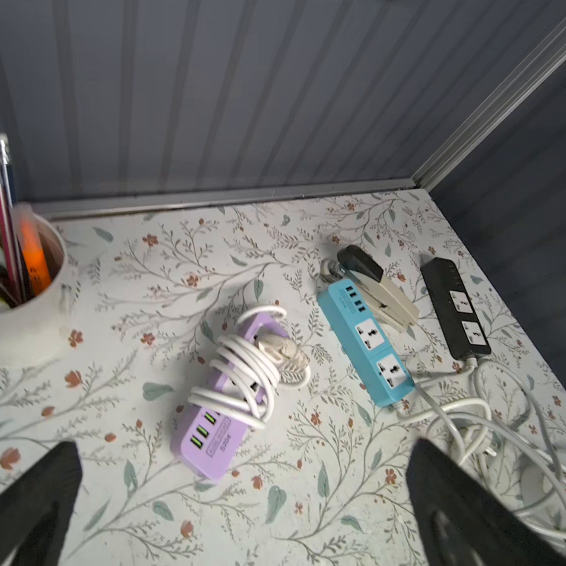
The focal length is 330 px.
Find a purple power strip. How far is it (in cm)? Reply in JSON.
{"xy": [208, 451], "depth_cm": 29.4}
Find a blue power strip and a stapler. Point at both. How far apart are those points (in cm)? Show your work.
Blue power strip: at (386, 378), depth ≈ 42.1 cm
Stapler: at (393, 308), depth ≈ 48.3 cm
Gap in the image plane ≈ 8.4 cm
Depth gap = 48.3 - 42.1 = 6.2 cm
Total distance = sqrt(gap in the image plane^2 + depth gap^2) = sqrt(8.4^2 + 6.2^2) = 10.4 cm
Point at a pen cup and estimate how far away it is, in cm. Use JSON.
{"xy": [19, 337], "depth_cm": 26.9}
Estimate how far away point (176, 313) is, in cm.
39.9
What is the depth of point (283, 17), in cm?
35.0
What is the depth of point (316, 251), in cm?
52.4
